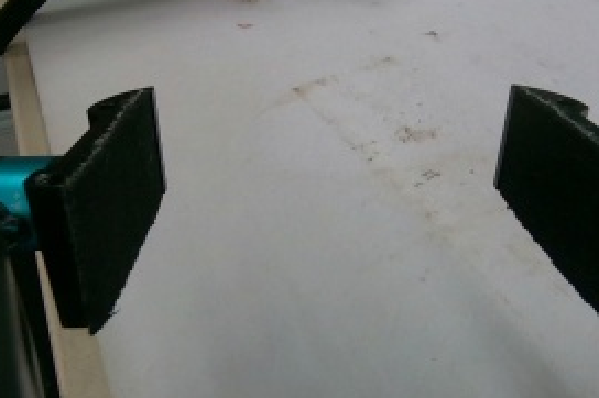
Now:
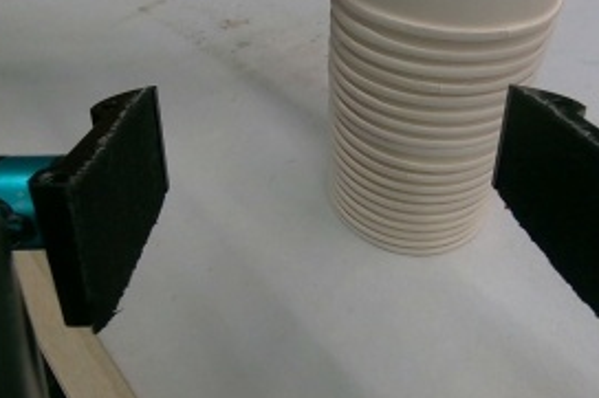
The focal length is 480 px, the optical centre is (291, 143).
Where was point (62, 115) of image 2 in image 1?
[192, 254]
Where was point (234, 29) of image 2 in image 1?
[417, 145]
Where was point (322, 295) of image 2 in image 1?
out of view
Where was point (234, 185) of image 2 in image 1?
out of view
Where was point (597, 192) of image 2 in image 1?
on the gripper
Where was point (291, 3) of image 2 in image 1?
[491, 111]
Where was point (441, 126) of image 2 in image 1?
out of view
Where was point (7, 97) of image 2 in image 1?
hidden
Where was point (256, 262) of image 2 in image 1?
out of view
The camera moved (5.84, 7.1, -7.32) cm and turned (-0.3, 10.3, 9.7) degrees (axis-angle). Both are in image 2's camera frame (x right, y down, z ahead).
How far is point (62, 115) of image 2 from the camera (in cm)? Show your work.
Match in image 1: (192, 254)
Lens distortion: small
With the camera's turn undone = (192, 254) rotated by (0.3, -10.3, -9.7) degrees = (120, 280)
Disparity in y = 280 - 115 = 165 px
Pixels from centre = 280 - 143 = 137 px
Depth = (focal length * move down - pixels from centre * move ahead) / disparity = (480 * 7.1 - 137 * (-7.32)) / 165 = (3408 - (-1002.84)) / 165 = 4410.84 / 165 = 26.7 cm
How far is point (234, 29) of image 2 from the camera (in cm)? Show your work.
Match in image 1: (417, 145)
Lens distortion: small
With the camera's turn undone = (417, 145) rotated by (0.3, -10.3, -9.7) degrees = (327, 129)
Disparity in y = 129 - 29 = 100 px
Pixels from centre = 129 - 143 = -14 px
Depth = (focal length * move down - pixels from centre * move ahead) / disparity = (480 * 7.1 - (-14) * (-7.32)) / 100 = (3408 - 102.48) / 100 = 3305.52 / 100 = 33.1 cm
